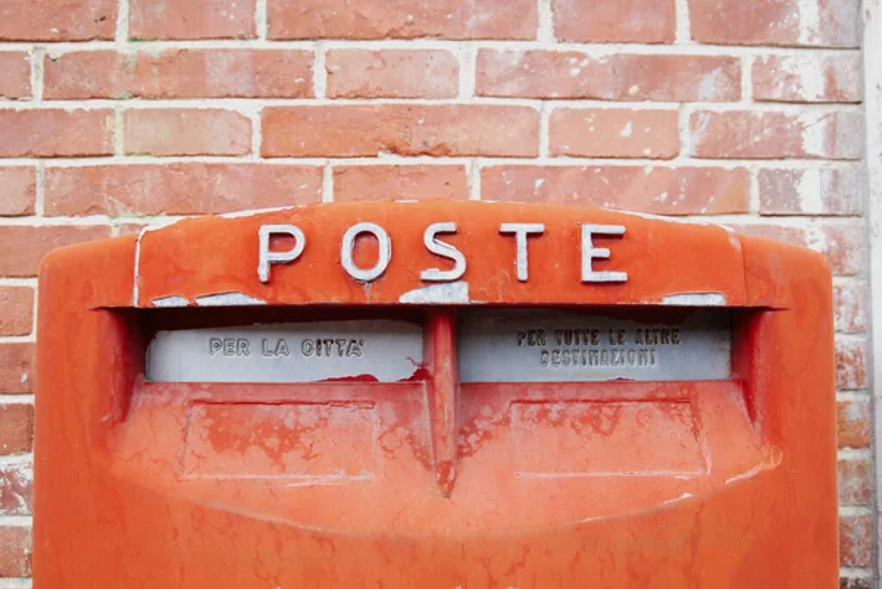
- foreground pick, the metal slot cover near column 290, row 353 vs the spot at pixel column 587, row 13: The metal slot cover near column 290, row 353
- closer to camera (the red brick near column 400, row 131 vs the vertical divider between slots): The vertical divider between slots
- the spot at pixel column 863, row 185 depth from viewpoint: 106.8 cm
